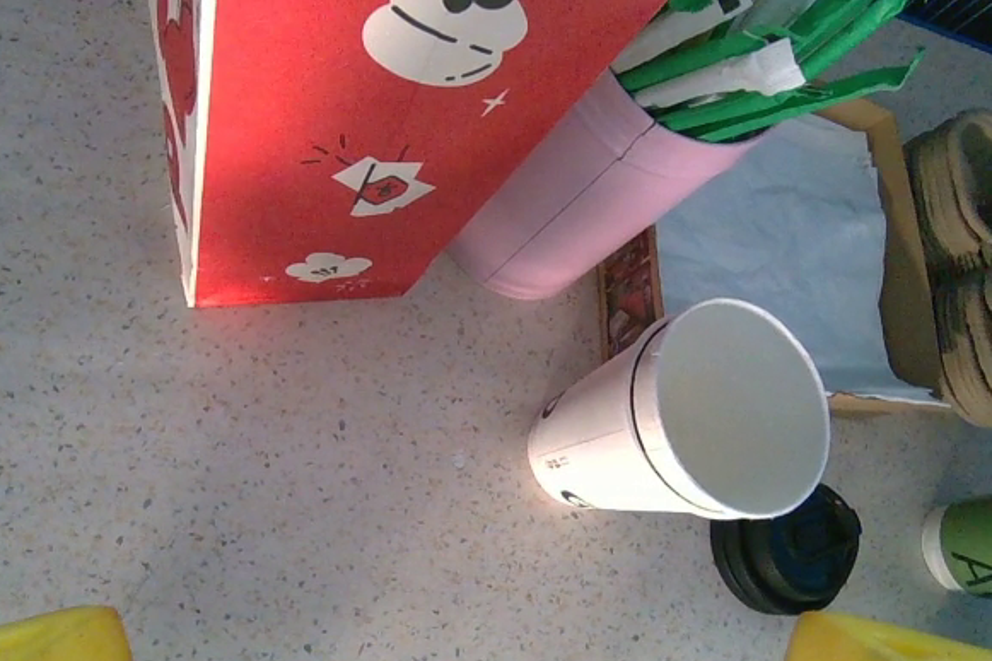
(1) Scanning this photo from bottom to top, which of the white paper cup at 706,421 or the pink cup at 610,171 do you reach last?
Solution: the pink cup
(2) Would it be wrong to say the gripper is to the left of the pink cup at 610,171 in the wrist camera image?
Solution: no
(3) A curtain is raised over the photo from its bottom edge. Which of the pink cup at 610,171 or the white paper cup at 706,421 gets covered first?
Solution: the white paper cup
